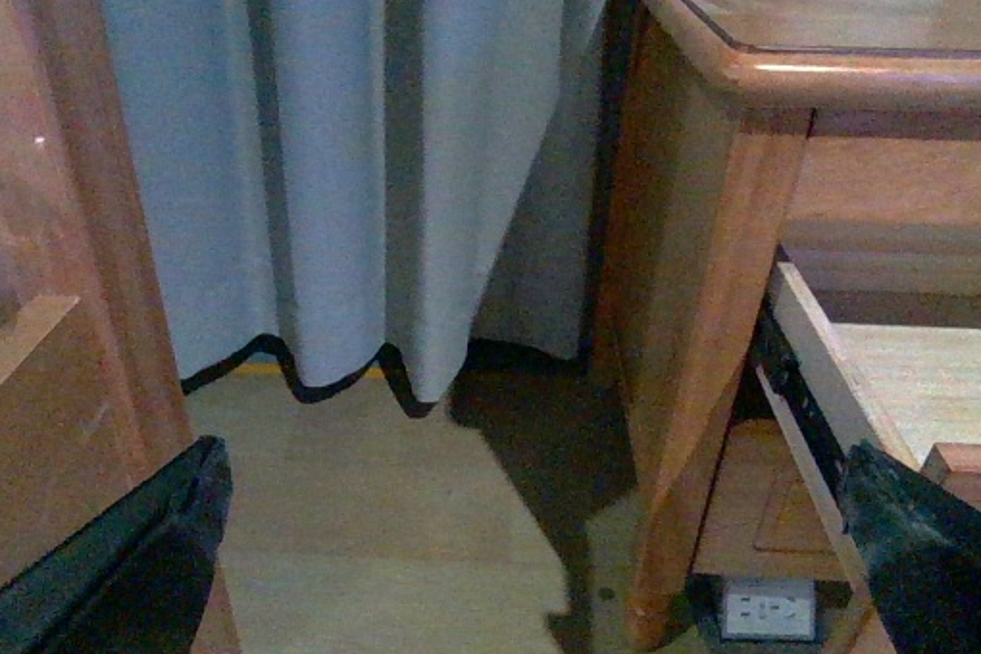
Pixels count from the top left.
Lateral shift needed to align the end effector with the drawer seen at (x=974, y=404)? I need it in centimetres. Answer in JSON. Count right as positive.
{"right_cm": 25.2}
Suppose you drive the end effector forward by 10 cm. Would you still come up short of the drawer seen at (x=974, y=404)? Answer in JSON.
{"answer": true}
